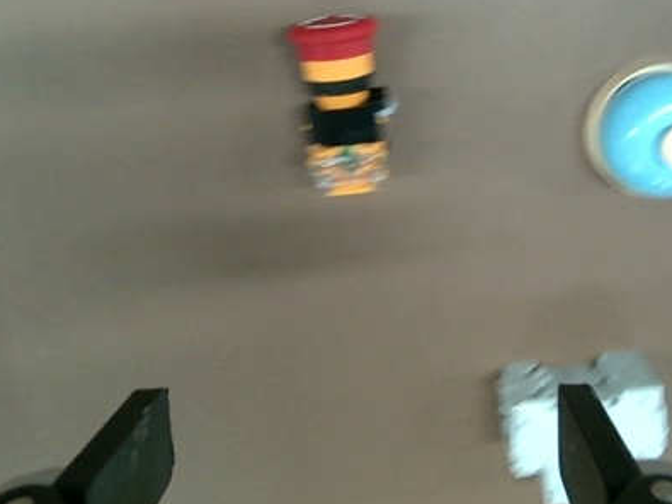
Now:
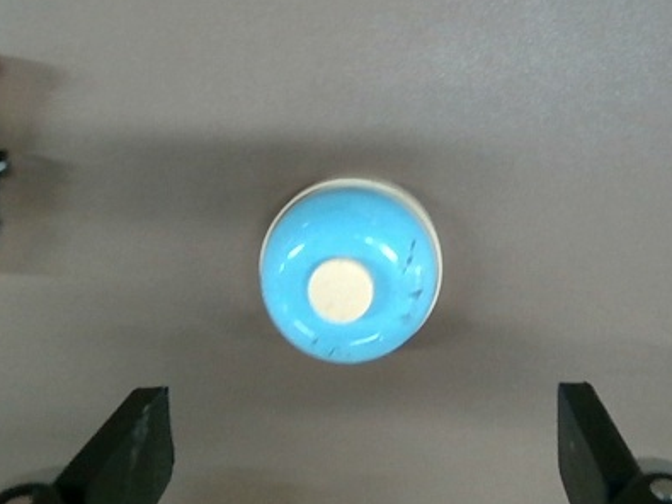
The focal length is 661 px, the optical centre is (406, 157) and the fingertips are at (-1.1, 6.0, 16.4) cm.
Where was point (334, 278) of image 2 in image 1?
out of view
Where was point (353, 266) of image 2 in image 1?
out of view
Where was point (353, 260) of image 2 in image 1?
out of view
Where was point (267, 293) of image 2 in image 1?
[615, 159]
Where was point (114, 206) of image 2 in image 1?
[473, 114]
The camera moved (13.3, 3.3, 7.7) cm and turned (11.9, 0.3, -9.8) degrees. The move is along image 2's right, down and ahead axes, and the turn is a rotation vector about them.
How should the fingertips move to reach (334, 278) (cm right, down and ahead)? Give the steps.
Match in image 1: out of view, so can't triangulate
Depth ≈ 20.0 cm
Right of the camera = (x − centre x) × depth ÷ focal length = (334 − 406) × 20.0 ÷ 661 = -2.2 cm
Down from the camera = (y − centre y) × depth ÷ focal length = (278 − 157) × 20.0 ÷ 661 = 3.7 cm
From the fingertips = (right, down, depth) − fingertips = (-2.2, 3.7, 20.0) − (-1.1, 6.0, 16.4) = (-1.1, -2.3, 3.6) cm
If I closed now, would that point be between the fingertips? no
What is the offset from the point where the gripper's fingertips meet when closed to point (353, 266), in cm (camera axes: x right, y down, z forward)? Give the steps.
Match in image 1: out of view, so can't triangulate
Depth ≈ 20.0 cm
Right of the camera = (x − centre x) × depth ÷ focal length = (353 − 406) × 20.0 ÷ 661 = -1.6 cm
Down from the camera = (y − centre y) × depth ÷ focal length = (266 − 157) × 20.0 ÷ 661 = 3.3 cm
From the fingertips = (right, down, depth) − fingertips = (-1.6, 3.3, 20.0) − (-1.1, 6.0, 16.4) = (-0.5, -2.7, 3.6) cm
If I closed now, would that point be between the fingertips? no
